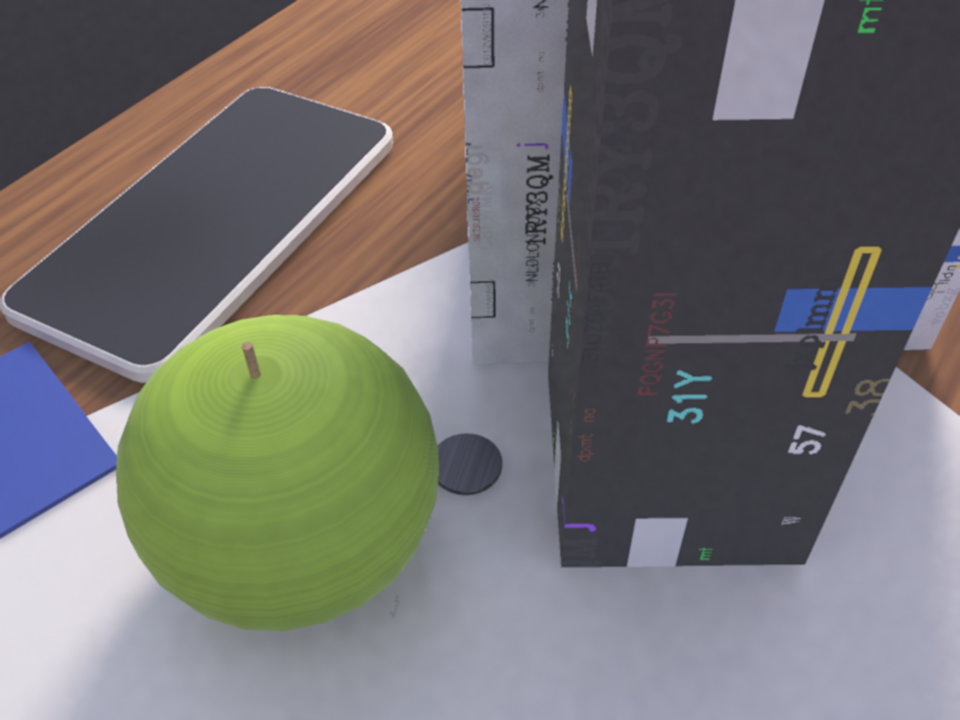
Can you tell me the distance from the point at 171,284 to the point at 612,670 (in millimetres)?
201

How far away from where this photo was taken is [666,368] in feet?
0.700

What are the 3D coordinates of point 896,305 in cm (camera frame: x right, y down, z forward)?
(8.5, -1.1, 19.9)

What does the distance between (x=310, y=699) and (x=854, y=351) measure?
0.524 ft

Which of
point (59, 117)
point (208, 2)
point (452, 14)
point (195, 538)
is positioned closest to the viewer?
point (195, 538)

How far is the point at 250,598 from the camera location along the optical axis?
225mm

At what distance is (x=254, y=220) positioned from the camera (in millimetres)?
369

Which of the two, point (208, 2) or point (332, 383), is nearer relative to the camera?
point (332, 383)

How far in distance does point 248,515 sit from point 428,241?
179 millimetres

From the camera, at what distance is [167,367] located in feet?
0.786

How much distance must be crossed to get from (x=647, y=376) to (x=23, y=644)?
184 millimetres

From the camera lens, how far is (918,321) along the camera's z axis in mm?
320

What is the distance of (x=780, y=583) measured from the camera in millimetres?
274

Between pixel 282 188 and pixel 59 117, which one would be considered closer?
pixel 282 188

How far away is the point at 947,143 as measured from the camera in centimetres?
17.0

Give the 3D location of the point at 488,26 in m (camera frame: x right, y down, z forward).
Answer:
(0.002, -0.081, 0.237)

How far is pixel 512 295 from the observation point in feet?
1.002
